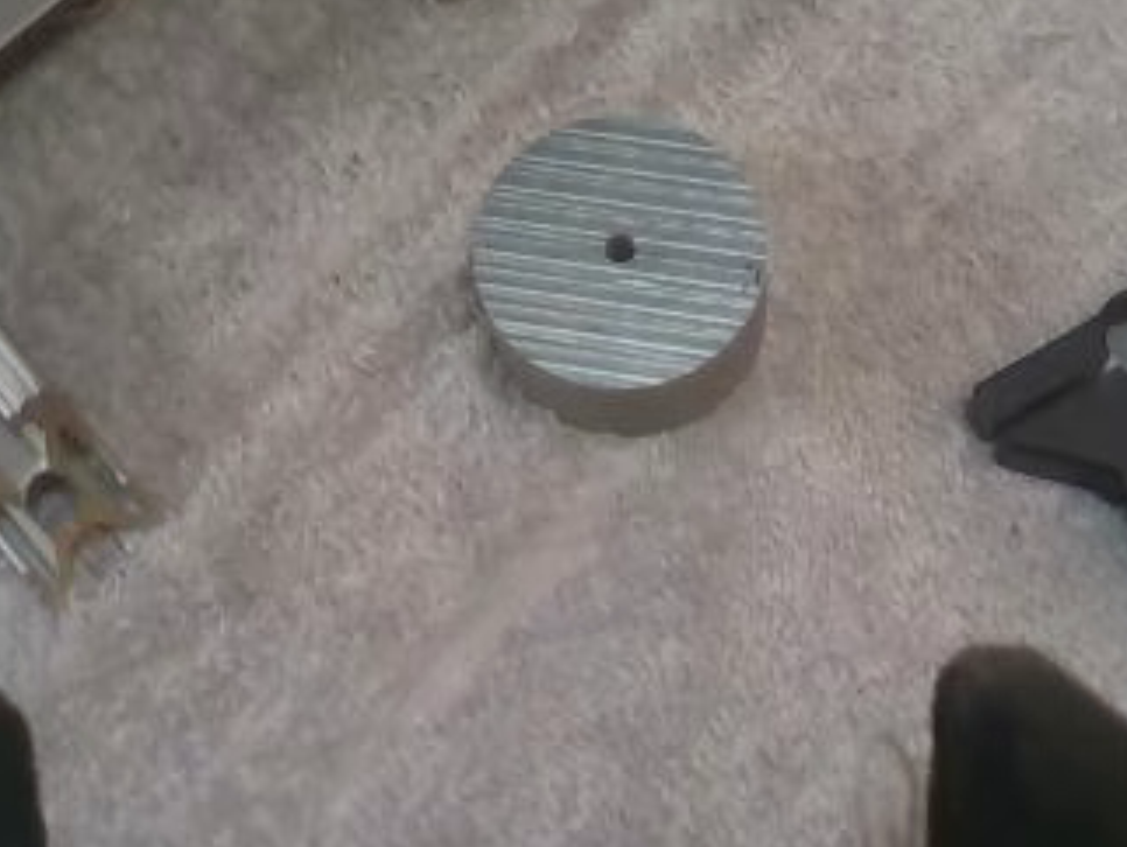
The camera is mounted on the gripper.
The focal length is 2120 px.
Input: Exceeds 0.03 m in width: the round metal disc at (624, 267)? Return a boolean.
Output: true
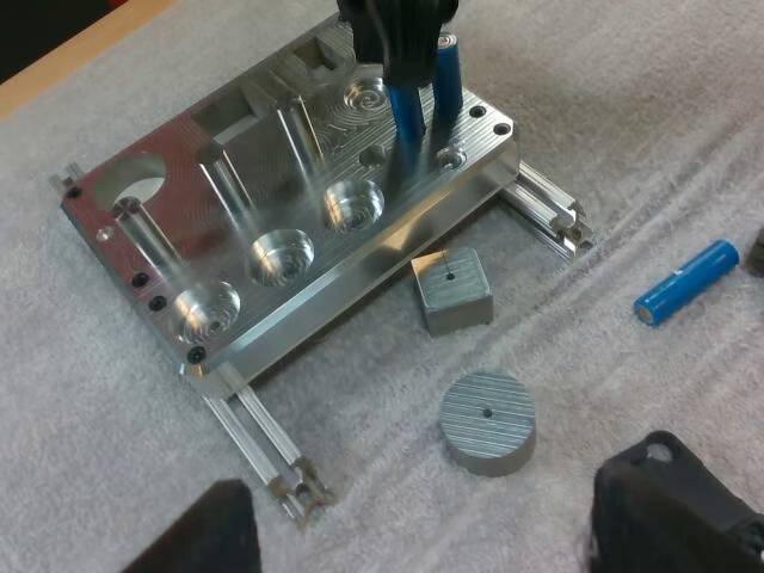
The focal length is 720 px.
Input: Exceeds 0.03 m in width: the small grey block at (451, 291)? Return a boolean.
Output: true
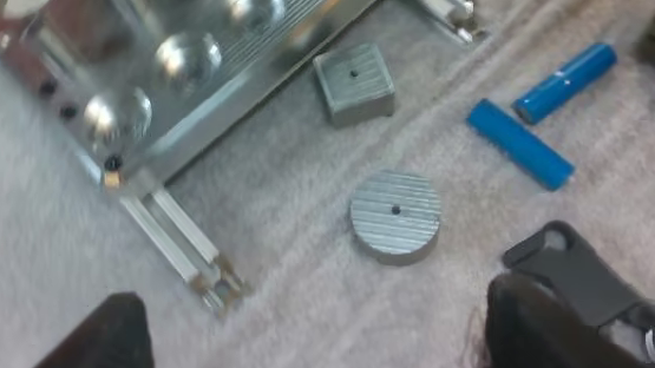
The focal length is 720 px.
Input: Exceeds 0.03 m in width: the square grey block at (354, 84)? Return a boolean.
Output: true
